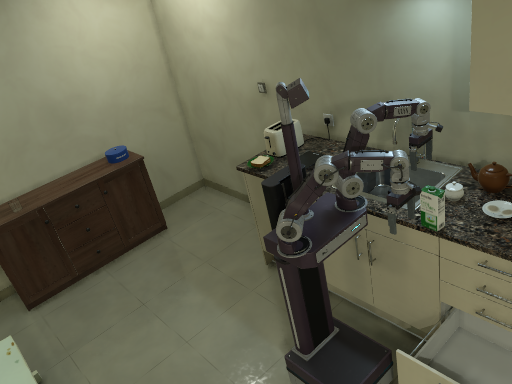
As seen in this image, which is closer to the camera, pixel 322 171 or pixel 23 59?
pixel 322 171

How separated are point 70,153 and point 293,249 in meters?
2.91

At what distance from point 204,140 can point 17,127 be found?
1707mm

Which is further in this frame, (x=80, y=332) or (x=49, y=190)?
(x=49, y=190)

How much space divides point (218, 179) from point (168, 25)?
5.254 ft

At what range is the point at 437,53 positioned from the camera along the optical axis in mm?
2290

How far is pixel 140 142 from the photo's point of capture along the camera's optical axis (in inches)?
172.49

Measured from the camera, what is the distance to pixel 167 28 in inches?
161.57

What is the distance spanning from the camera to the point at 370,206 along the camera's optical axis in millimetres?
2319

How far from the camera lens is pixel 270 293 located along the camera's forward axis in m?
3.25

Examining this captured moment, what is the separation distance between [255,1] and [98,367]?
272.3 cm

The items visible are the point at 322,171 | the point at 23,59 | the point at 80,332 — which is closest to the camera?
the point at 322,171

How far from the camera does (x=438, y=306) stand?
7.561 feet

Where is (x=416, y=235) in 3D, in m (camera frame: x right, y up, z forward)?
(0.794, -0.215, 2.189)

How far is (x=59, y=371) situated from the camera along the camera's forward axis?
300.7cm

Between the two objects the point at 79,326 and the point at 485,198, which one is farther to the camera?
the point at 79,326

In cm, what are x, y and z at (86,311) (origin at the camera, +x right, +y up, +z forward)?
(-134.3, -94.7, 350.5)

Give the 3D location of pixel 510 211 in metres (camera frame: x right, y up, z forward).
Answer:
(1.160, -0.089, 2.017)

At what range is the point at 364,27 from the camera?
2541 mm

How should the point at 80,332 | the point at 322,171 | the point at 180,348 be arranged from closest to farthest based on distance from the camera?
the point at 322,171
the point at 180,348
the point at 80,332

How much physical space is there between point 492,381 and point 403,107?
1.39 metres

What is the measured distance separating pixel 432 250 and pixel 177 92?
3.17m

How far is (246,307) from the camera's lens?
317.0 cm
